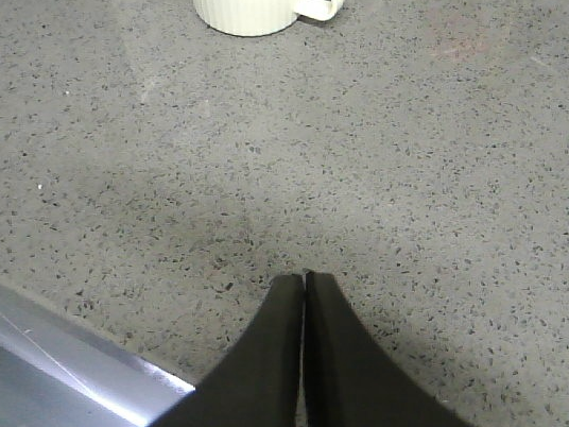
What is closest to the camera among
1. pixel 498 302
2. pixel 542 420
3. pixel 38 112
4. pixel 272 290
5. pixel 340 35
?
pixel 272 290

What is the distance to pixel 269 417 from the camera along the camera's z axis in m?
0.064

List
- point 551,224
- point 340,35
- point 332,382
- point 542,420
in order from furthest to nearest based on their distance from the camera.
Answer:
1. point 340,35
2. point 551,224
3. point 542,420
4. point 332,382

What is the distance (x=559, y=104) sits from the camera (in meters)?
0.303

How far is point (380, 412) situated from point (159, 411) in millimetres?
190

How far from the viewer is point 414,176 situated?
271mm

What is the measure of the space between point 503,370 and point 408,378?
0.165m

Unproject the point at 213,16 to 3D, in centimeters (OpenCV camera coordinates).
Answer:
(-4.4, -12.4, 32.6)

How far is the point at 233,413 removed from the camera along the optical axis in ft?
0.217

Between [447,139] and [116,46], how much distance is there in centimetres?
20.9

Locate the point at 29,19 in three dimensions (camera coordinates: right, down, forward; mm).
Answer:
(-163, -124, 337)

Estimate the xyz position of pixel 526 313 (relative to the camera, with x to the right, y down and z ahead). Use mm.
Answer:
(105, 44, 229)

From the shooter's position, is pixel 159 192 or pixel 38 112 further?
pixel 38 112

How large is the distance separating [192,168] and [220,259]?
5.7cm

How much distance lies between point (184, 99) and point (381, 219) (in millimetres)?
134

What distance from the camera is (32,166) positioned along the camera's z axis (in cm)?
27.4

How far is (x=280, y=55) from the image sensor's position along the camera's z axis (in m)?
0.324

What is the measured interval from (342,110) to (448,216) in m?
0.088

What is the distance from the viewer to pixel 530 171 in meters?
0.274

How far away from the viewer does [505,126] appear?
0.293 meters

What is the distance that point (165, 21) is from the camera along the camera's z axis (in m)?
0.341

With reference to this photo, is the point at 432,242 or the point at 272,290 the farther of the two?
the point at 432,242

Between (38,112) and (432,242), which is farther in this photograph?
(38,112)
